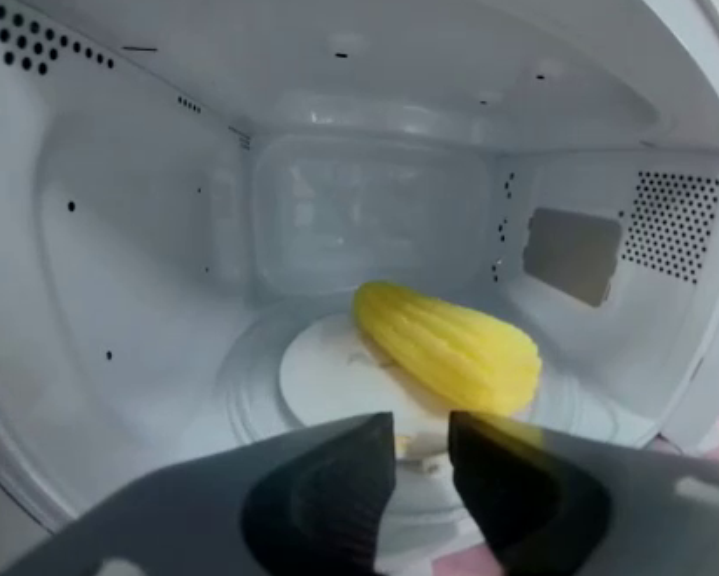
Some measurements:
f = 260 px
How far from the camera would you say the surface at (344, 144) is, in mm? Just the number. 261
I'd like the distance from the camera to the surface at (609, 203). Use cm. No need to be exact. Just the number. 14
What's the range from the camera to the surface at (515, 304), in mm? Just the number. 258
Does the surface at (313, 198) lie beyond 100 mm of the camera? Yep.
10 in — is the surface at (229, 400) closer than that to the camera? Yep.
